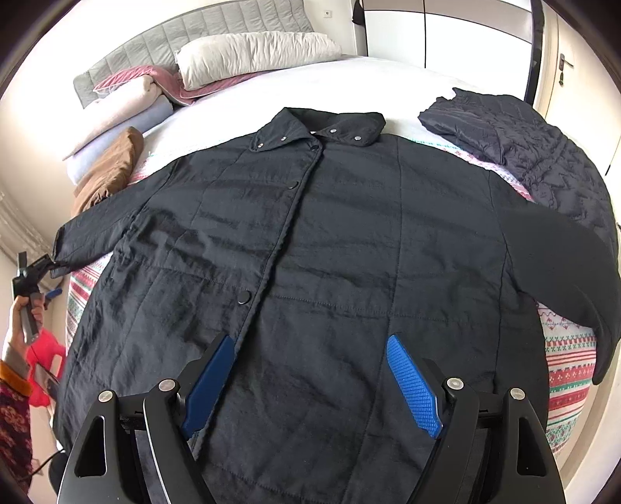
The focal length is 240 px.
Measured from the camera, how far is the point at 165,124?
78.7 cm

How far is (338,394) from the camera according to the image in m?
0.176

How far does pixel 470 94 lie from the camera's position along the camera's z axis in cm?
51.4

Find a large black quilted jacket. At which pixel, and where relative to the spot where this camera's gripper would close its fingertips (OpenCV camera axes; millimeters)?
(310, 248), offset (-2, -61, 128)

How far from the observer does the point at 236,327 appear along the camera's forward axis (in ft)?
0.717

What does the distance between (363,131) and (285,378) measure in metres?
0.396

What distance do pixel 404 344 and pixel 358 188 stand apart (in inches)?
9.74

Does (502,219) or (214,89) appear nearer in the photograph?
(502,219)

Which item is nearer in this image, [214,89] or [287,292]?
[287,292]

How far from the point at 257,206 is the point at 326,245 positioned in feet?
0.375

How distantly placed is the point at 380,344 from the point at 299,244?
0.138m

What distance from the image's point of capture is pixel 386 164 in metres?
0.320

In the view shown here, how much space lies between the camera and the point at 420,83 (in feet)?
2.121

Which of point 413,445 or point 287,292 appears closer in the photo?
point 413,445

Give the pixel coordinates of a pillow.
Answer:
(255,52)

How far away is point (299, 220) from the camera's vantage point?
0.283m

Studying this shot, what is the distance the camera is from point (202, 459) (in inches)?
5.76

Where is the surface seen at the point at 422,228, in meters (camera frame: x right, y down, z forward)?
(0.127, -0.049, 0.250)

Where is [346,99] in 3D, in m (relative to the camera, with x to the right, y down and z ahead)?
(0.101, -0.490, 0.554)
